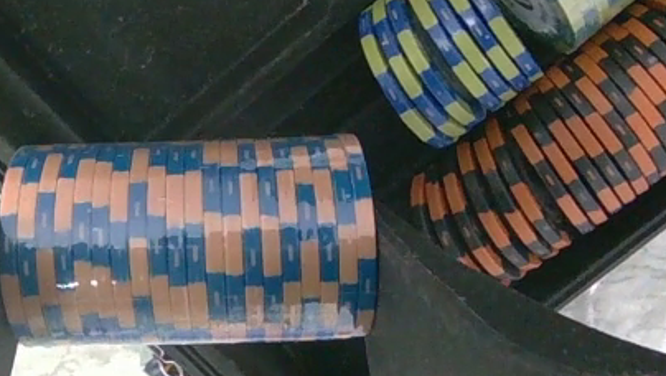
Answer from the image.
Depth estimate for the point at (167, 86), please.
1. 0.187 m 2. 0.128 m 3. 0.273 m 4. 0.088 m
1. 0.187 m
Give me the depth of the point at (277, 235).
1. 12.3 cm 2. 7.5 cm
1. 12.3 cm
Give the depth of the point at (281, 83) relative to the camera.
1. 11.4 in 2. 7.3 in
2. 7.3 in
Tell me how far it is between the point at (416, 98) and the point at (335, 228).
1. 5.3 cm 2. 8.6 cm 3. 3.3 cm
1. 5.3 cm
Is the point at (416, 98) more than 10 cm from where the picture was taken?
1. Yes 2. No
1. Yes
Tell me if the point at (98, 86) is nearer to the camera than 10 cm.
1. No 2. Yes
1. No
